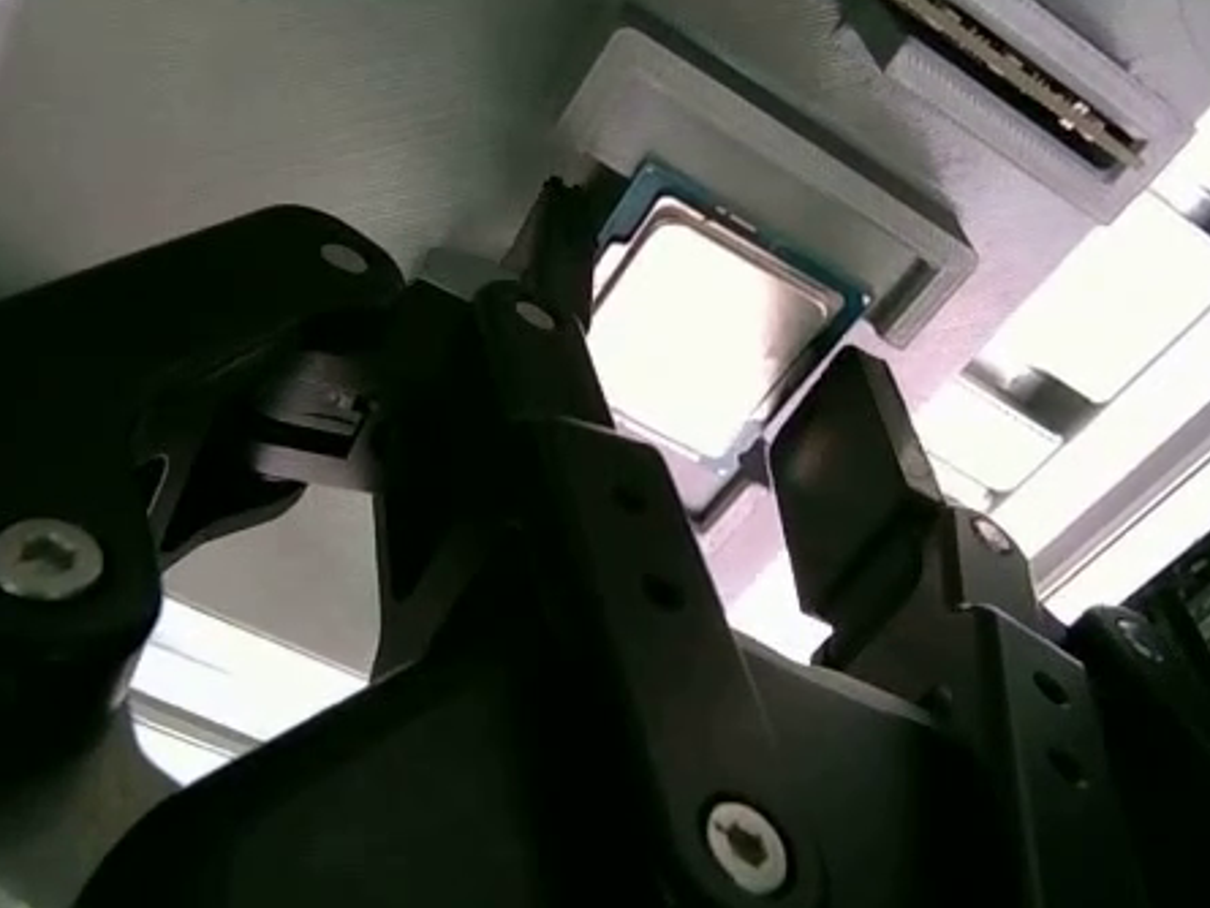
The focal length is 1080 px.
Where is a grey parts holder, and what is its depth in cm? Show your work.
Position in the image: (664, 101)
Edge pixels: (582, 82), (947, 297)
Span in pixels = sqrt((947 - 582)**2 + (297 - 82)**2) = 424 px
Actual span ~ 5.8 cm
Distance = focal length * actual span / span in pixels = 1080 * 5.8 / 424 = 14.8 cm
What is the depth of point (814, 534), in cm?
14.5
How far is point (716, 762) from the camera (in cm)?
6.9
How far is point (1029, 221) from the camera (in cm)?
15.5
